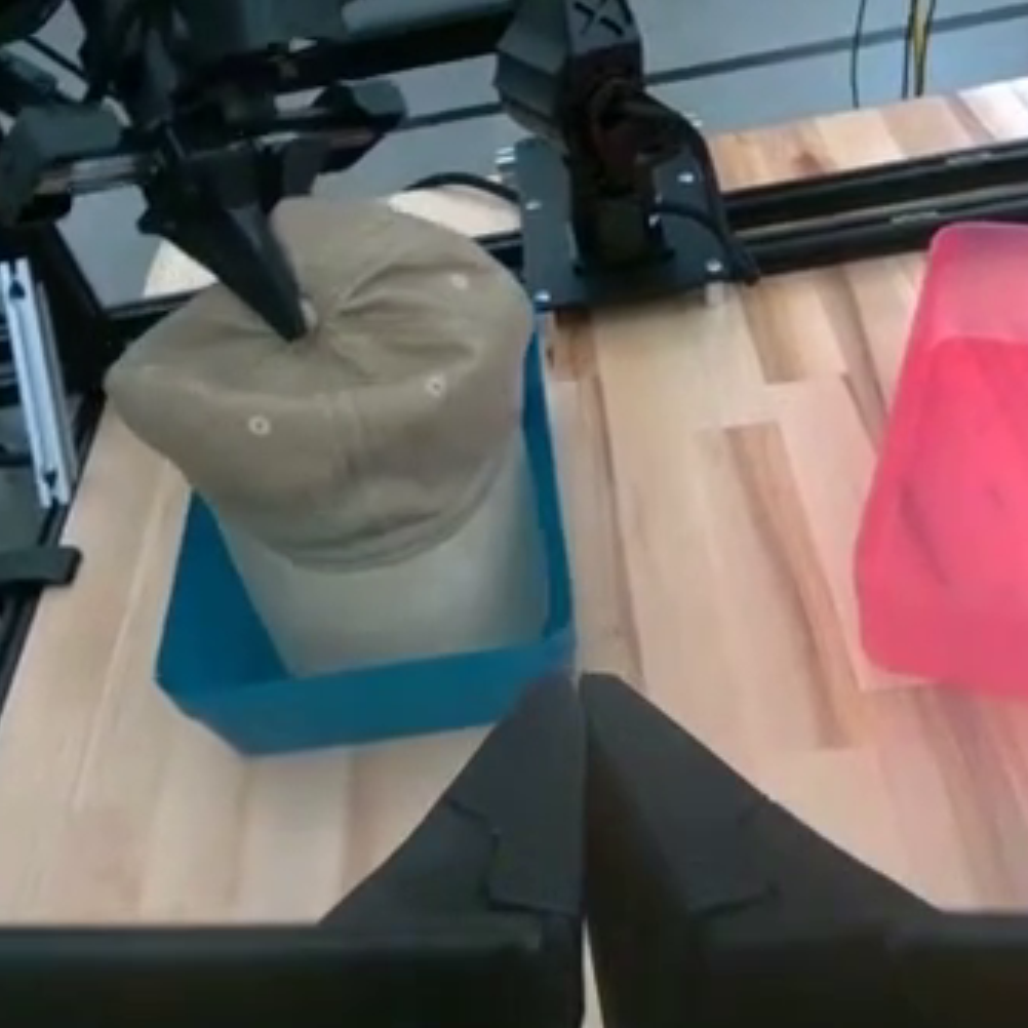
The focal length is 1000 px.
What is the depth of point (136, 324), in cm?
70.6
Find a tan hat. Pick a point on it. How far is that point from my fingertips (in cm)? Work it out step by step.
Where the fingertips would meet: at (577, 718), depth ≈ 10.9 cm
Tan hat: at (337, 432), depth ≈ 39.5 cm
Ahead = object depth − fingertip depth = 39.5 − 10.9 = 28.6 cm
Right of the fingertips ≈ -6.7 cm
Down from the fingertips ≈ -6.4 cm
Total distance = √(ahead² + right² + down²) = √(28.6² + (-6.7)² + (-6.4)²) = 30.1 cm
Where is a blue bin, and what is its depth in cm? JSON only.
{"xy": [281, 712], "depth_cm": 43.9}
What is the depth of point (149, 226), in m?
0.408
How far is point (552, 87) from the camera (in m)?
0.539
